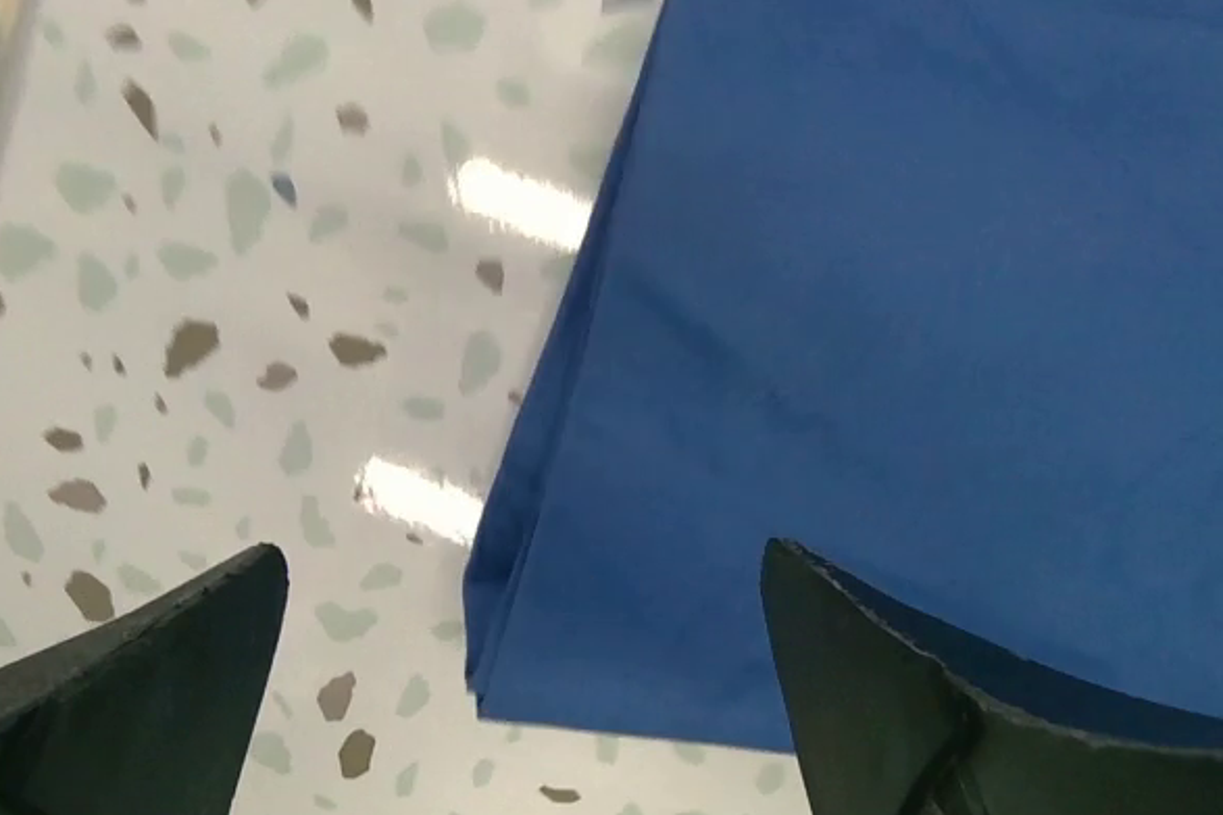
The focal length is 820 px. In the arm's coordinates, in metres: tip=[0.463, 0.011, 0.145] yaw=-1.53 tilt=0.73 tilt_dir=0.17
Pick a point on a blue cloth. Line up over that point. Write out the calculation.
Blue cloth: pixel (892, 317)
Going straight down, the gripper lands at: (577, 451)
Gap right in the image ~ 0.096 m
Gap up in the image ~ 0.044 m
Image right, in the arm's axes = (cos(yaw), sin(yaw)) = (cos(-1.53), sin(-1.53)) = (0.041, -0.999)
Image up, in the arm's axes = (-sin(yaw), cos(yaw)) = (0.999, 0.041)
Move = gap right * image right + gap up * image up = 0.096 * (0.041, -0.999) + 0.044 * (0.999, 0.041) = (0.048, -0.094) m
New position = tip + move = (0.463, 0.011) + (0.048, -0.094) = (0.511, -0.083) m
Distance to move = sqrt(0.048**2 + (-0.094)**2) = 0.106 m
Lined up before the move (within 0.02 m)? 0.106 >= 0.02, so no
